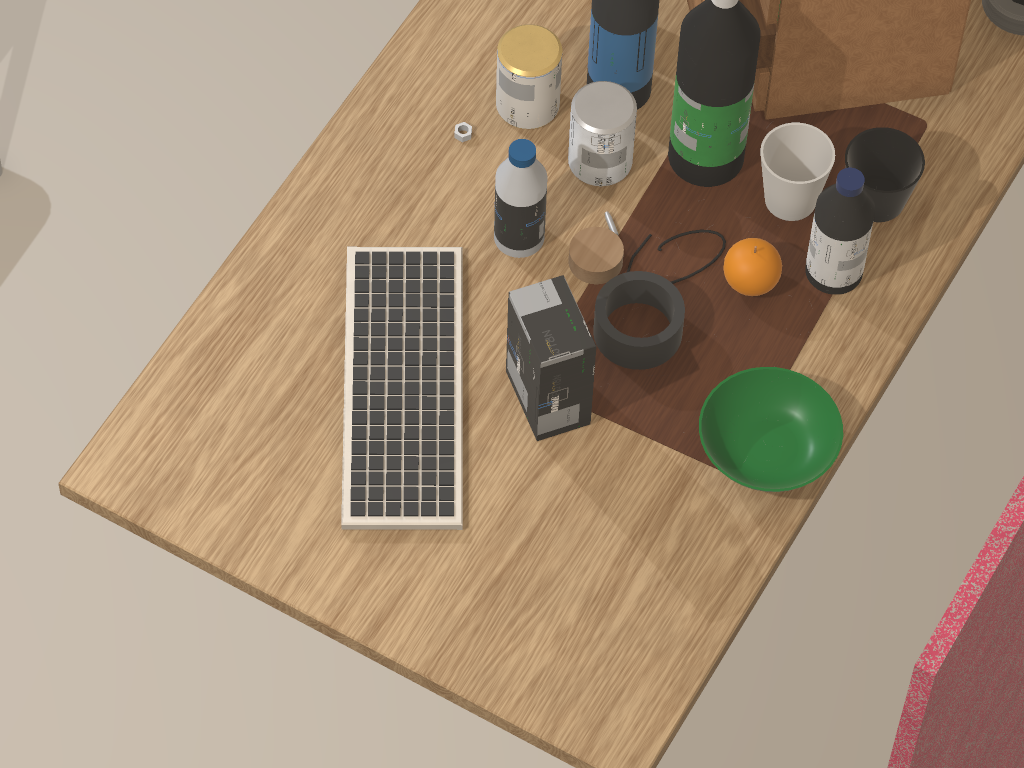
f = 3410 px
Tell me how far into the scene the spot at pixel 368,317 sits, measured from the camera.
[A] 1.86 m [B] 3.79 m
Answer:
B
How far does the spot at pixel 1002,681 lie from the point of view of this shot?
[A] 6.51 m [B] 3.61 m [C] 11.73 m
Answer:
B
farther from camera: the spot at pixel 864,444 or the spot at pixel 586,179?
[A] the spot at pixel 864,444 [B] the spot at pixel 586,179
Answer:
A
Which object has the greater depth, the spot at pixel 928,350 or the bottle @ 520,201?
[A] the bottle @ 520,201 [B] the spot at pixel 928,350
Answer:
B
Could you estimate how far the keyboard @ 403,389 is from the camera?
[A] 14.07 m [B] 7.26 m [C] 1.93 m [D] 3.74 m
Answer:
D
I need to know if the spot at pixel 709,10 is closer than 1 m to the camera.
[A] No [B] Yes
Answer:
A
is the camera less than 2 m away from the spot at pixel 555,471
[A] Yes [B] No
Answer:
B
